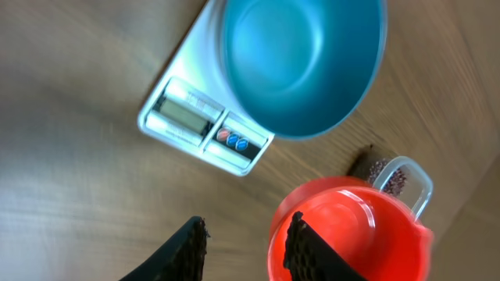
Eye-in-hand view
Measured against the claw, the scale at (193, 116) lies left.
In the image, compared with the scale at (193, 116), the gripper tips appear lower.
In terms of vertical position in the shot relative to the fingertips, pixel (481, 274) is further down.
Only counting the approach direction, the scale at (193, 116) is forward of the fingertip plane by 19 centimeters.
